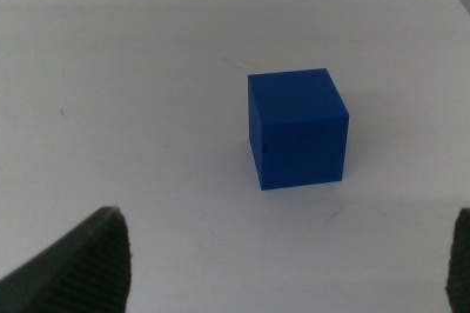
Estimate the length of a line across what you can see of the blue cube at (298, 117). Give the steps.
Actual size ≈ 6.8 cm
Edge pixels: (294, 71), (304, 184)
Size in the image = √((304 - 294)² + (184 - 71)²) = 113 px
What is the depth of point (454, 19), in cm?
49.6
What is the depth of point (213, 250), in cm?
27.8
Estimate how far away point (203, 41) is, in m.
0.465
